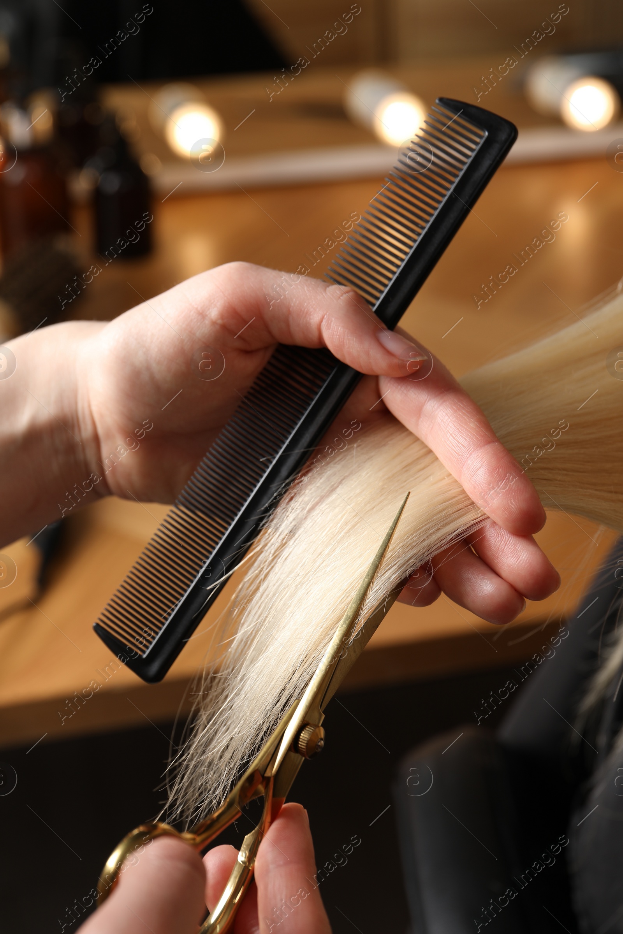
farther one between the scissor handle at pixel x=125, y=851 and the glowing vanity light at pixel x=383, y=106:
the glowing vanity light
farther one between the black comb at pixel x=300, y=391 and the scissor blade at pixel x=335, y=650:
the black comb
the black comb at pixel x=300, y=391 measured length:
197 mm
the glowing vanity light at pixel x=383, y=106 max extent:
55 mm
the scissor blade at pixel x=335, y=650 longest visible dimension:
79 mm
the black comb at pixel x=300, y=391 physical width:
24 mm
